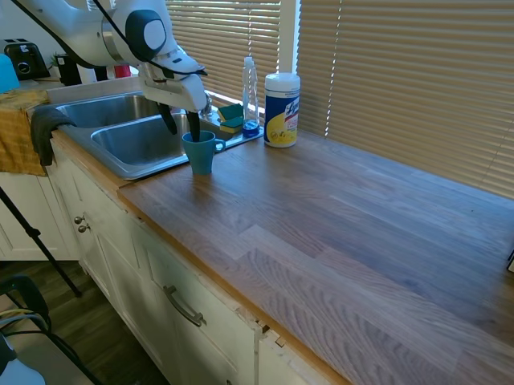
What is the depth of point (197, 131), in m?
0.787
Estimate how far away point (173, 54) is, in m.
0.672
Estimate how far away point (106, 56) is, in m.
0.580
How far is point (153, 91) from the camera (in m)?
0.769
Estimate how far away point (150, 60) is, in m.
0.594
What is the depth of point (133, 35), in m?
0.548
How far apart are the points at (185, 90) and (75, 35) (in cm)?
21.1
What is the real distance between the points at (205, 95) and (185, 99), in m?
0.044
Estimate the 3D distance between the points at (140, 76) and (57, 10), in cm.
25.0
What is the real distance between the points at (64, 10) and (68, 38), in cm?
4.5
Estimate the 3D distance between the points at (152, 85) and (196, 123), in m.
0.136
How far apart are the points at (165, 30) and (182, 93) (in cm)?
13.2
